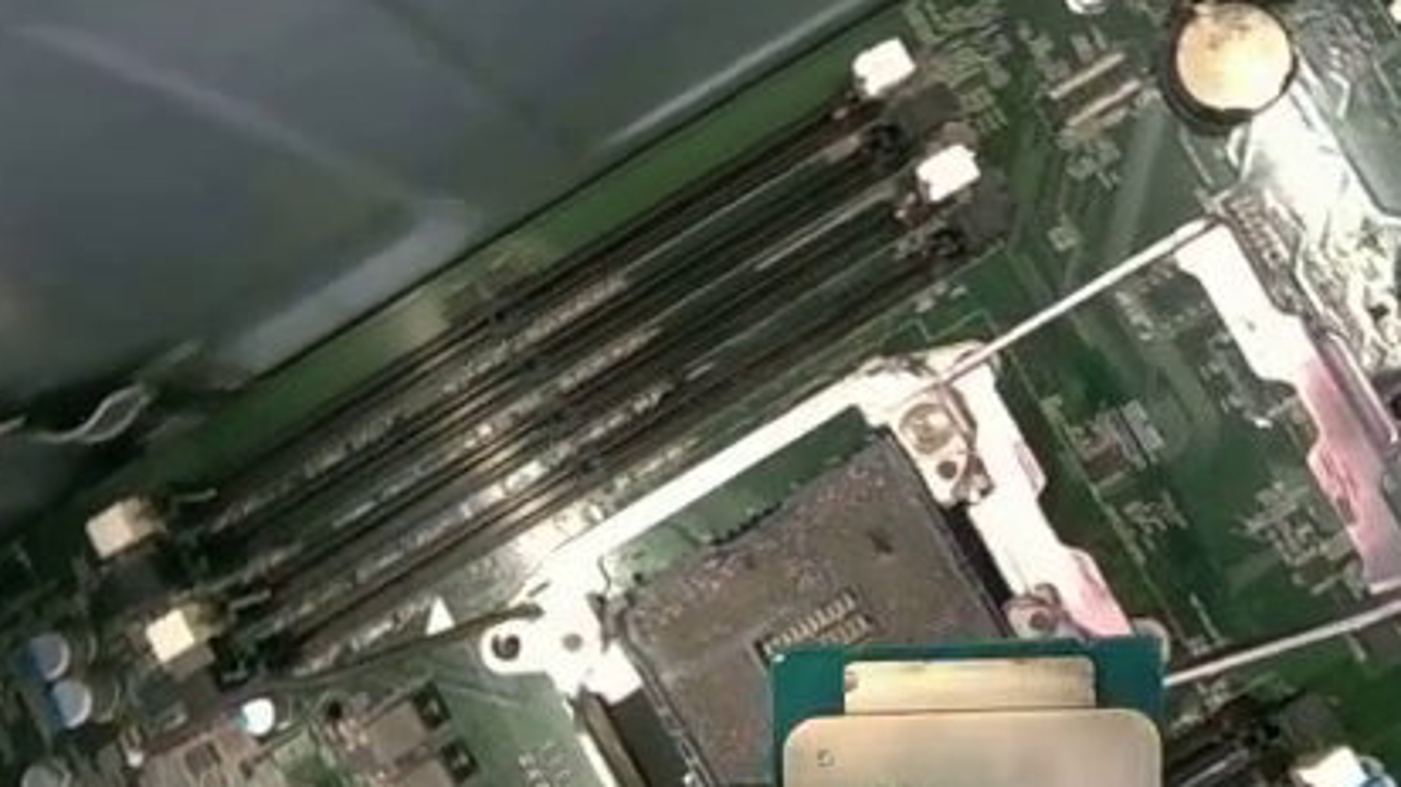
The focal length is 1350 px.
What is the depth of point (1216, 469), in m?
0.233
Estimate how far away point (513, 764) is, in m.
0.231
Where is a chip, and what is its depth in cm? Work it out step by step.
Pixel: (856, 564)
Edge pixels: (661, 708), (948, 534)
Apparent size = √((948 − 661)² + (708 − 534)²) = 336 px
True size ≈ 5.7 cm
Depth = focal length × true size / apparent size = 1350 × 5.7 / 336 = 22.9 cm
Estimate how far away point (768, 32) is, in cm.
22.7
